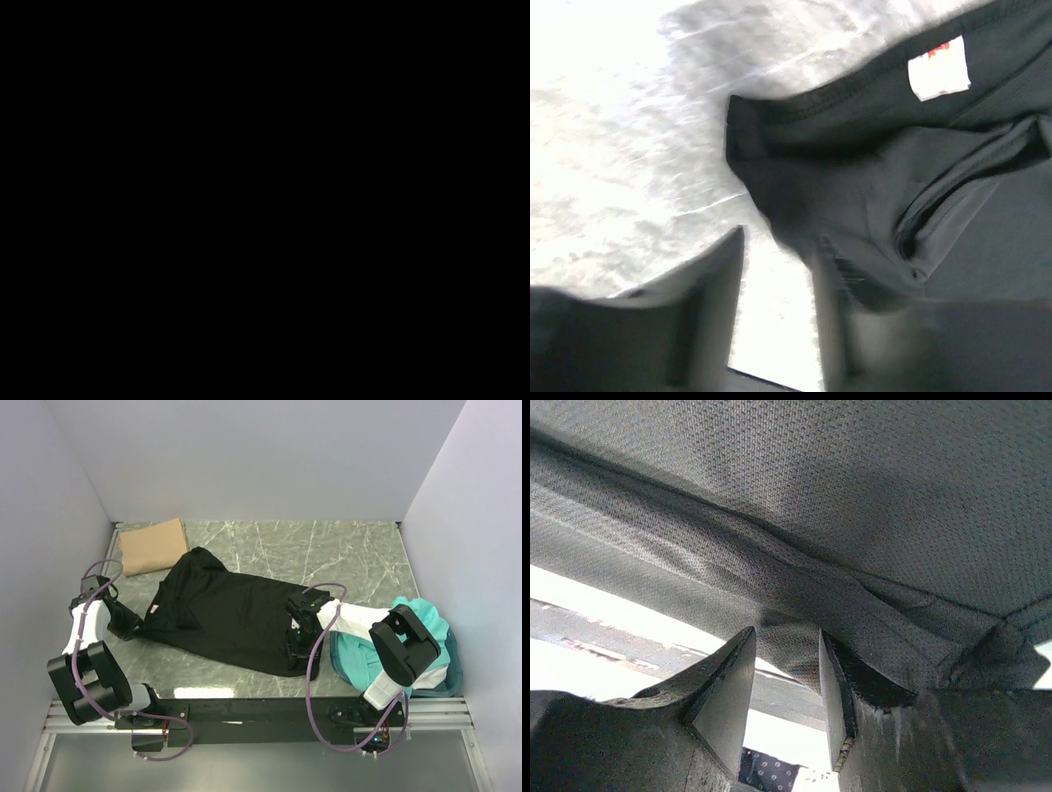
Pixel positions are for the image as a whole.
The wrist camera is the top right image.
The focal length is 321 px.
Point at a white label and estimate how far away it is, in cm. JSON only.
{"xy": [938, 67], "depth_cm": 17.2}
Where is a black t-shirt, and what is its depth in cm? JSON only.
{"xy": [856, 163], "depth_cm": 19.3}
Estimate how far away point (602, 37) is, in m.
0.133
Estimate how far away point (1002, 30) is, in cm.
16.7
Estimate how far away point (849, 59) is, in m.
0.161
